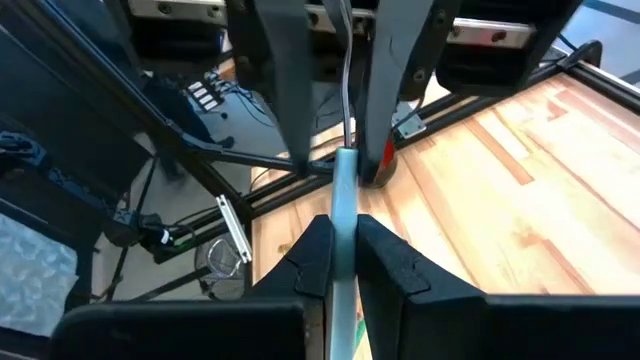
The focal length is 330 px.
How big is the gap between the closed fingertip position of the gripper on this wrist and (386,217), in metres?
0.51

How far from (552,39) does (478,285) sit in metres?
0.41

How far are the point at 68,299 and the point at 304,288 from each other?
2.11m

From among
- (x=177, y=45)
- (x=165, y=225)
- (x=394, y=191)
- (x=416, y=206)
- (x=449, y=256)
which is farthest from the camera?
(x=165, y=225)

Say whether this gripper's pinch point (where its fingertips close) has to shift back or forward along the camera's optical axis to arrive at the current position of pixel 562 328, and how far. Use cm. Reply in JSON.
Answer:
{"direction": "back", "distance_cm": 7.4}

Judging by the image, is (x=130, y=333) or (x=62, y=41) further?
(x=62, y=41)

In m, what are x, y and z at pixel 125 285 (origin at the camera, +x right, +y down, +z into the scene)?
(-1.300, 0.721, 2.173)

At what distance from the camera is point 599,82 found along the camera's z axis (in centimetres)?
56.7

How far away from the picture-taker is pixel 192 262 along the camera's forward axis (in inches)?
79.20

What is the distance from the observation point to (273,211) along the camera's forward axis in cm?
76.0

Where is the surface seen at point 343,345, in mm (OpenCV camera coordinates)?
(7, 47, 90)

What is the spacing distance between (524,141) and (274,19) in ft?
1.99

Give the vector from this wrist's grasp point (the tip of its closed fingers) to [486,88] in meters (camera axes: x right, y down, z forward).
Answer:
(0.070, -0.062, 0.046)

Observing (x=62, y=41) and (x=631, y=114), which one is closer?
(x=62, y=41)

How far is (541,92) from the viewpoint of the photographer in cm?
62.5

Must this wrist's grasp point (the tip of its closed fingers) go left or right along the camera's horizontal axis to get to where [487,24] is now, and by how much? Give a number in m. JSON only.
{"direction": "right", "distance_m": 0.059}

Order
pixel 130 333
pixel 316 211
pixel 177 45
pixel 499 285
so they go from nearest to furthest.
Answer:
1. pixel 130 333
2. pixel 177 45
3. pixel 499 285
4. pixel 316 211

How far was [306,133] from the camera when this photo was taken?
0.09 metres

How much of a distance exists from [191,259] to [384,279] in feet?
7.12

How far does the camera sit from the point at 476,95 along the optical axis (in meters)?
0.16

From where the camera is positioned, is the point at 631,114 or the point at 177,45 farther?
the point at 631,114

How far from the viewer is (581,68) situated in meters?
0.60

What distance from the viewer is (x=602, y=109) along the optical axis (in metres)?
0.54

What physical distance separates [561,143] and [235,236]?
0.63m

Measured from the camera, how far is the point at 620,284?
38.9 centimetres

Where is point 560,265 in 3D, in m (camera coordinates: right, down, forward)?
(0.323, 0.116, 0.430)

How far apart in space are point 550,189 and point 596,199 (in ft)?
0.18
